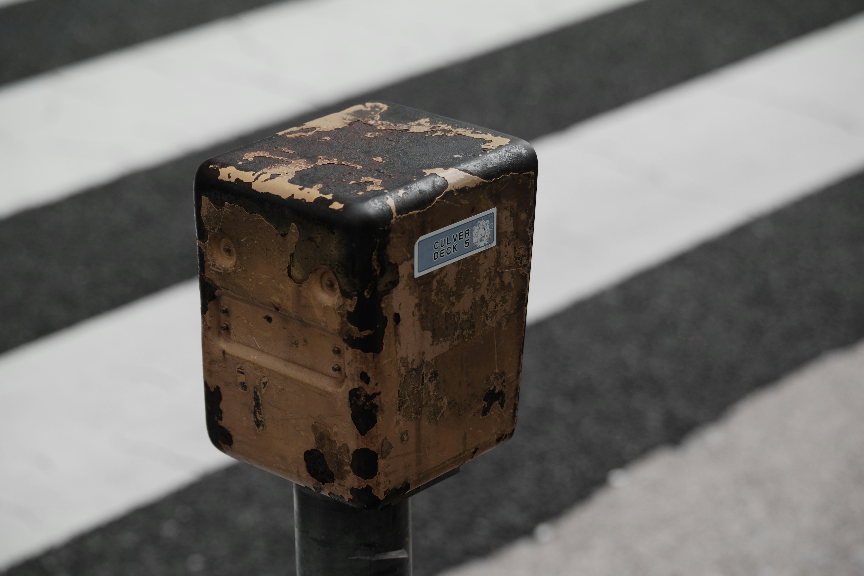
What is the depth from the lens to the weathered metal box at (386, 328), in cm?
205.3
